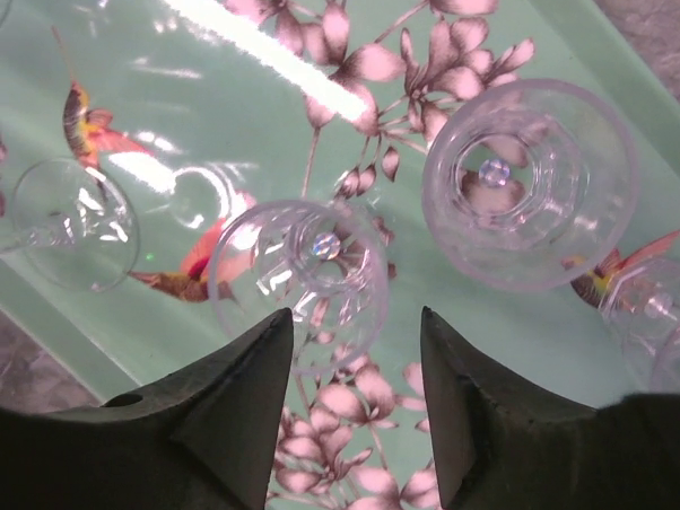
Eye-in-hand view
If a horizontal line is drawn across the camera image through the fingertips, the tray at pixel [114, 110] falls above it.
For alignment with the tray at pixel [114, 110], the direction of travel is left.
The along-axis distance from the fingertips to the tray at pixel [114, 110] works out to 11.7 cm.
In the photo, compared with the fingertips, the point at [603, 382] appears lower.
